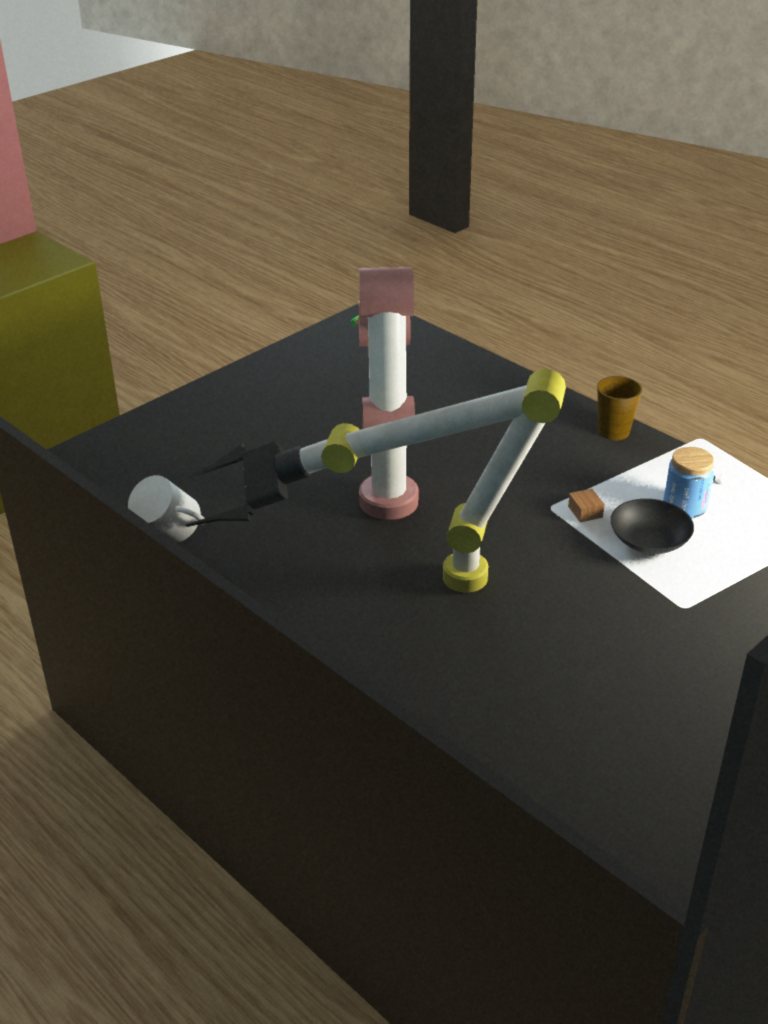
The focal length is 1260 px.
> In the actual world, the mug at (x=165, y=507) is how far from the jar at (x=690, y=480) in centimetres? A rough figure will do.
92 centimetres
> What's the depth to the spot at (x=137, y=509) in centimetres? A rough figure will do.
216 centimetres
> Depth to the jar at (x=690, y=480), please. In centimetres, please. A rough figure will do.
221 centimetres
> What's the z-distance of the mug at (x=165, y=507) from the camera in centimetres? A rough figure will do.
214 centimetres
> Check which of the spot at (x=372, y=474) and the spot at (x=499, y=379) is farther from the camera.
The spot at (x=499, y=379)
> What is the depth value of the block at (x=586, y=505) in centimetres? A rough figure will do.
226 centimetres
